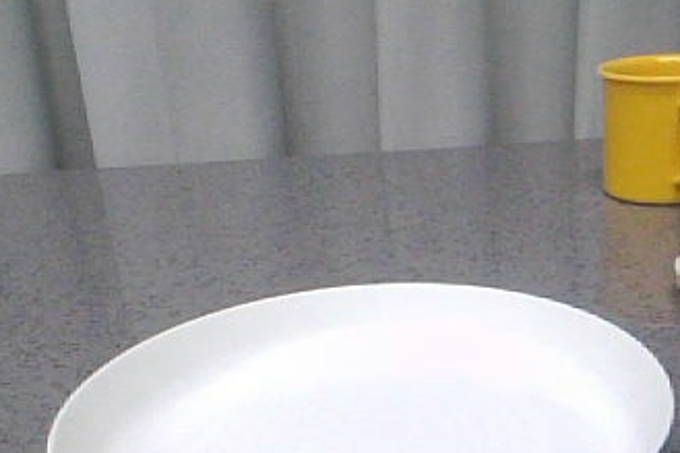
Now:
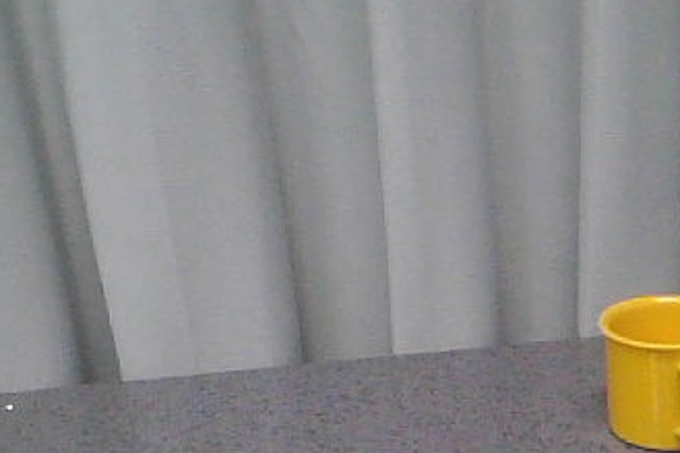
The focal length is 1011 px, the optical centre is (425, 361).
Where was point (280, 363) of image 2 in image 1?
[262, 156]
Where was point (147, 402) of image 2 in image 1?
[122, 181]
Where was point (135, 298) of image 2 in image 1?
[112, 76]
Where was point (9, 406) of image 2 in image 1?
out of view
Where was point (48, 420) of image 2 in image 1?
[17, 192]
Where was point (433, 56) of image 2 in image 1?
out of view
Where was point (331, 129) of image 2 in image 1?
out of view
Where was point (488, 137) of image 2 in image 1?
out of view
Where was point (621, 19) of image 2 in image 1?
out of view
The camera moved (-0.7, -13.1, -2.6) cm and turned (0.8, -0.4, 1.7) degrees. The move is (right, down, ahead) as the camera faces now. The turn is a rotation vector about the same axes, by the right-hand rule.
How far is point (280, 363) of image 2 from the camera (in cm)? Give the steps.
Match in image 1: (262, 156)
Lens distortion: small
Corrected for the turn = (262, 156) rotated by (-0.8, 0.4, -1.7) degrees = (264, 176)
Disparity in y = 176 − 363 = -187 px
Pixels from centre = 176 − 361 = -185 px
Depth = (focal length × move down − pixels from centre × move ahead) / disparity = (1011 × (-13.1) − (-185) × (-2.6)) / (-187) = (-13244.1 − 481) / (-187) = -13725.1 / (-187) = 73.4 cm
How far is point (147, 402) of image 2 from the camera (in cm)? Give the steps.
Match in image 1: (122, 181)
Lens distortion: small
Corrected for the turn = (122, 181) rotated by (-0.8, 0.4, -1.7) degrees = (125, 205)
Disparity in y = 205 − 402 = -197 px
Pixels from centre = 205 − 361 = -156 px
Depth = (focal length × move down − pixels from centre × move ahead) / disparity = (1011 × (-13.1) − (-156) × (-2.6)) / (-197) = (-13244.1 − 405.6) / (-197) = -13649.7 / (-197) = 69.3 cm
